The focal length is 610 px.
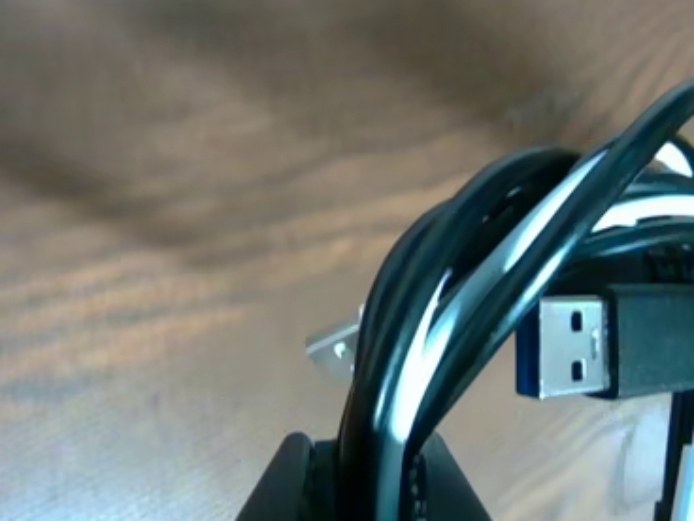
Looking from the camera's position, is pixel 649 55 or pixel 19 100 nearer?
pixel 19 100

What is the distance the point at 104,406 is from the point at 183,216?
0.277ft

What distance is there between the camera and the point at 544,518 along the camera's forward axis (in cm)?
35.3

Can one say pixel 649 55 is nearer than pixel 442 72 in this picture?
No

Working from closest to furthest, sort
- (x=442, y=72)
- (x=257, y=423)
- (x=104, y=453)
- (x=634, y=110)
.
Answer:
(x=104, y=453) < (x=257, y=423) < (x=442, y=72) < (x=634, y=110)

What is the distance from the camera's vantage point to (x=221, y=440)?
0.866 feet

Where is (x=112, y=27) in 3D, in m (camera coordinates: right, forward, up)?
(-0.101, 0.265, 0.101)

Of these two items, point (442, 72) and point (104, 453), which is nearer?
point (104, 453)

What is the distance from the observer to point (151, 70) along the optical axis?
27.2 centimetres

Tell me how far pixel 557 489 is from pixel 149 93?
31.2 centimetres

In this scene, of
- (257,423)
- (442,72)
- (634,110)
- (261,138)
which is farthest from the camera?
(634,110)

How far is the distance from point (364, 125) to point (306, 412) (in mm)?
152

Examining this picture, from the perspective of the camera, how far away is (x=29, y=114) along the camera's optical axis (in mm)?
243

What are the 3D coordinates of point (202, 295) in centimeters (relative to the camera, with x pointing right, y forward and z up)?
(-6.3, 26.9, -1.5)

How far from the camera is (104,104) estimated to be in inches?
10.19

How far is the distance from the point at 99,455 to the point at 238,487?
60 mm

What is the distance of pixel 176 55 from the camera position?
0.914ft

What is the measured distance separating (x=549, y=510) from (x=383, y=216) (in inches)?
7.87

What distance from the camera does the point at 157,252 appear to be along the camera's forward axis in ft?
0.86

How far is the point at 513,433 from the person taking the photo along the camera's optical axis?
351mm

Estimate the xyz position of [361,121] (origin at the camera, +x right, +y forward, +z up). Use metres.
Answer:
(0.008, 0.327, 0.074)

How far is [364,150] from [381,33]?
7.3cm

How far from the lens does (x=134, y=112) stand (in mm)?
265
